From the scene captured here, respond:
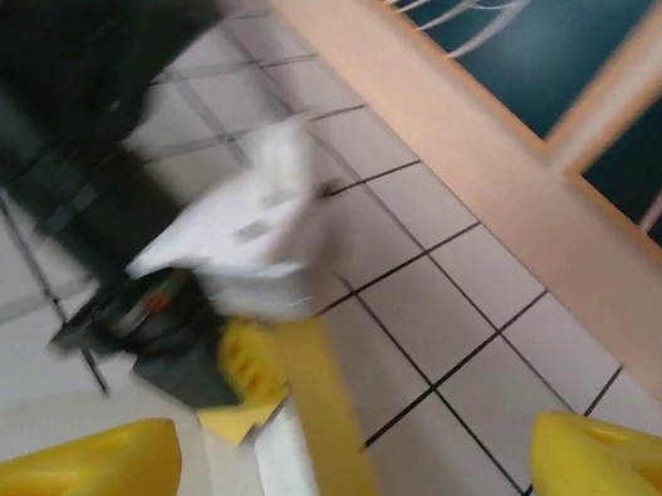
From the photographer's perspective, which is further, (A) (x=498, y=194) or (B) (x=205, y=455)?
(A) (x=498, y=194)

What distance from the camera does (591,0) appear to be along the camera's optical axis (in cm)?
39.7

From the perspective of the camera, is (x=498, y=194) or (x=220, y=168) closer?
(x=220, y=168)

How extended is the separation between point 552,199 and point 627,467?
0.448 metres

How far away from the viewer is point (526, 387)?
1.372 ft

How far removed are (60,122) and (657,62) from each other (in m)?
0.411

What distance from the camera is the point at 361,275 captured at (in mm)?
434

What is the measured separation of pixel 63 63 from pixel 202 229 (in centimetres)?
7.1

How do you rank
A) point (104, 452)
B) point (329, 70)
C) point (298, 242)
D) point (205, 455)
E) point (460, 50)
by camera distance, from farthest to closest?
point (329, 70)
point (460, 50)
point (205, 455)
point (298, 242)
point (104, 452)

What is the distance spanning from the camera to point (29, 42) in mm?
164

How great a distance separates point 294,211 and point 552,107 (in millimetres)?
366

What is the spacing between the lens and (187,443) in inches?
11.88

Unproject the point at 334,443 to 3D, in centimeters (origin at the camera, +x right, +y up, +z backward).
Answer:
(0.2, -7.7, -19.3)

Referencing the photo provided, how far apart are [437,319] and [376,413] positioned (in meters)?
0.113

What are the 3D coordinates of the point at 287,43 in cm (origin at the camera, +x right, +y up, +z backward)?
(-5.6, 26.0, -63.7)

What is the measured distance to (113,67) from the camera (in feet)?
0.560

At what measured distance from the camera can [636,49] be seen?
384 mm

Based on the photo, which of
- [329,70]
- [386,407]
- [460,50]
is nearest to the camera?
[386,407]

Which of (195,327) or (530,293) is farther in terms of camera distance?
(530,293)

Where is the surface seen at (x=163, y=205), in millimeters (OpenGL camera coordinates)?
(-72, 18, -215)

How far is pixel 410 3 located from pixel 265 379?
0.438 m

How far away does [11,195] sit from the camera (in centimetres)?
19.4

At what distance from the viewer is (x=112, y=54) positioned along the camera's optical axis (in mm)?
167
